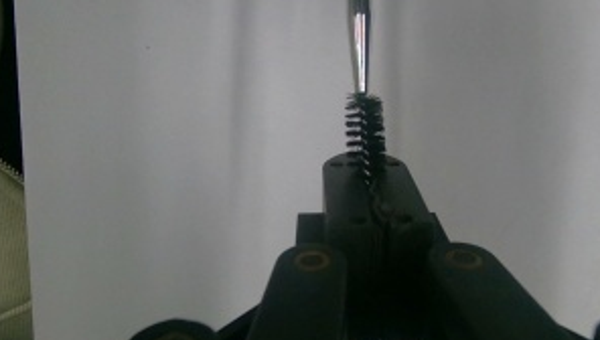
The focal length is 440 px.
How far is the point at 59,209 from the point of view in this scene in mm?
173

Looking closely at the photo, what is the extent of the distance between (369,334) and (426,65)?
0.382 feet

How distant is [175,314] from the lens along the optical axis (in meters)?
0.18

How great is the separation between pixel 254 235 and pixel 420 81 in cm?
8.8

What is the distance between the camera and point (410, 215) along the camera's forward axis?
8.1 centimetres

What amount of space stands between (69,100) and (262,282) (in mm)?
100

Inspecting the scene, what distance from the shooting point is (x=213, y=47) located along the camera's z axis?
0.536 feet

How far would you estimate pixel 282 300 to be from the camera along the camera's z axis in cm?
6.3

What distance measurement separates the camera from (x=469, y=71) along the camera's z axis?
0.17 m

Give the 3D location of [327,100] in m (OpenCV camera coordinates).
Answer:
(0.011, -0.027, 0.167)

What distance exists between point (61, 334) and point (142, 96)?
0.10 m

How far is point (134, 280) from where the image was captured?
0.585ft

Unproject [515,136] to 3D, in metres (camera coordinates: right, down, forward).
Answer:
(0.086, -0.013, 0.170)

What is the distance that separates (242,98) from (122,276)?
8.5cm

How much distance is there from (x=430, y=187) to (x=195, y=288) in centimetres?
10.2

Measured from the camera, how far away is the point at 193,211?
174 mm

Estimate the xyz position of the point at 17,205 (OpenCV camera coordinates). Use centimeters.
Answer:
(-14.8, 1.8, 23.9)

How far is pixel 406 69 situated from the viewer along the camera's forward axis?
0.17 m
